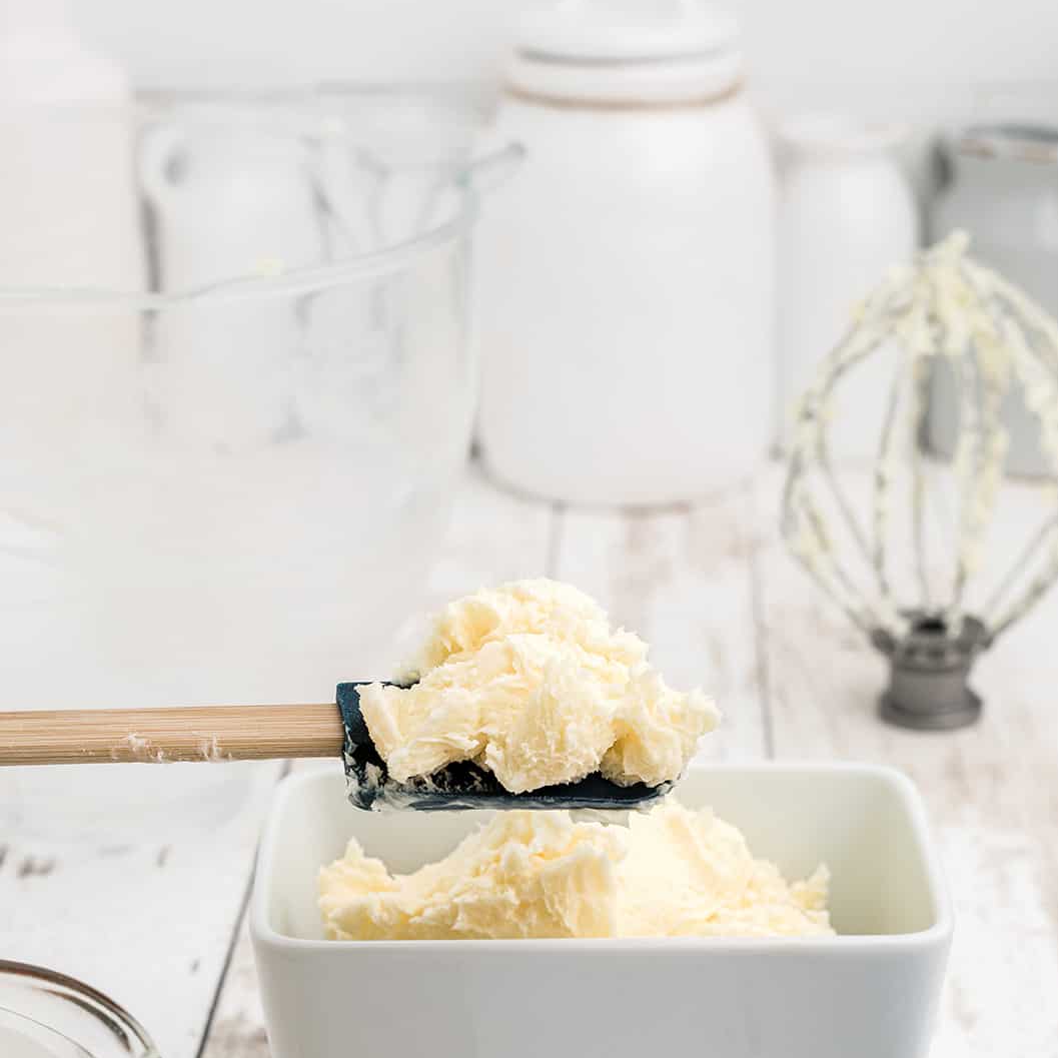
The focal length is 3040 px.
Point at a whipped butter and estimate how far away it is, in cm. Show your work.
Location: (579, 883)
Endpoints: (319, 890), (824, 879)
Apparent size = sqrt((824 - 319)^2 + (890 - 879)^2) = 505 px
True size ≈ 13.1 cm
Distance = focal length * true size / apparent size = 3040 * 13.1 / 505 = 78.9 cm
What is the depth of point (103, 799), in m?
0.98
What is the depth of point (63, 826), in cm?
97.7
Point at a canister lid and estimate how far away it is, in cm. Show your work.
Location: (627, 38)
Endpoints: (517, 41), (737, 34)
Apparent size = sqrt((737 - 517)^2 + (41 - 34)^2) = 220 px
True size ≈ 8.6 cm
Distance = focal length * true size / apparent size = 3040 * 8.6 / 220 = 118.8 cm
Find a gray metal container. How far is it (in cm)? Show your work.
Location: (1034, 246)
Endpoints: (1030, 128), (1034, 473)
Apparent size = sqrt((1034 - 1030)^2 + (473 - 128)^2) = 345 px
True size ≈ 14.2 cm
Distance = focal length * true size / apparent size = 3040 * 14.2 / 345 = 125.1 cm
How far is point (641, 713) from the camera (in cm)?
74.3
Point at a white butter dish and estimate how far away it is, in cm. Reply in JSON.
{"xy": [608, 1034], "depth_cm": 77.0}
